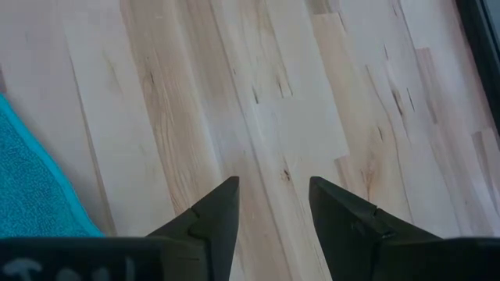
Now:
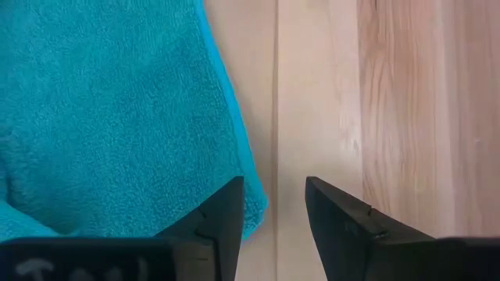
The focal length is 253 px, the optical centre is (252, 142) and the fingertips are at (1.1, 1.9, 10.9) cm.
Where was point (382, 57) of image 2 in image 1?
[165, 116]
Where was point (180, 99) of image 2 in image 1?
[6, 183]
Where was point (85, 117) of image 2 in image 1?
out of view
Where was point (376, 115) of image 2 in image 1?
[170, 155]
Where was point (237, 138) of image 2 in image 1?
[69, 200]
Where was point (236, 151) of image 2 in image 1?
[70, 210]
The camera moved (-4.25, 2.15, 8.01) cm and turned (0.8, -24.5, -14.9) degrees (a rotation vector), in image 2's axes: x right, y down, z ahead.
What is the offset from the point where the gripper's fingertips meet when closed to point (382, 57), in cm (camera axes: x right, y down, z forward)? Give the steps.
Same point in image 1: (165, 116)
Lens distortion: small
With the camera's turn undone = (165, 116) rotated by (-0.8, 24.5, 14.9) degrees = (284, 114)
Parallax in x = 284 - 382 = -98 px
Pixels from centre = 284 - 252 = 32 px
Depth = (focal length * move right - pixels from centre * move ahead) / parallax = (253 * (-4.25) - 32 * 8.01) / (-98) = (-1075.25 - 256.32) / (-98) = -1331.57 / (-98) = 13.6 cm
Right of the camera = (x - centre x) * depth / focal length = (382 - 252) * 13.6 / 253 = 7.0 cm
Down from the camera = (y - centre y) * depth / focal length = (57 - 142) * 13.6 / 253 = -4.6 cm
From the fingertips = (right, down, depth) - fingertips = (7.0, -4.6, 13.6) - (1.1, 1.9, 10.9) = (5.9, -6.5, 2.7) cm
Would closing now pinch that exact spot? no
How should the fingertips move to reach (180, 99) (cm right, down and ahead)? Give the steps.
Same point in image 1: (6, 183)
Lens distortion: small
With the camera's turn undone = (6, 183) rotated by (-0.8, 24.5, 14.9) degrees = (159, 139)
Parallax in y = 139 - 99 = 40 px
Pixels from centre = 139 - 142 = -3 px
Depth = (focal length * move down - pixels from centre * move ahead) / parallax = (253 * 2.15 - (-3) * 8.01) / 40 = (543.95 - (-24.03)) / 40 = 567.98 / 40 = 14.2 cm
Right of the camera = (x - centre x) * depth / focal length = (180 - 252) * 14.2 / 253 = -4.0 cm
Down from the camera = (y - centre y) * depth / focal length = (99 - 142) * 14.2 / 253 = -2.4 cm
From the fingertips = (right, down, depth) - fingertips = (-4.0, -2.4, 14.2) - (1.1, 1.9, 10.9) = (-5.1, -4.3, 3.3) cm
Would closing now pinch that exact spot? no
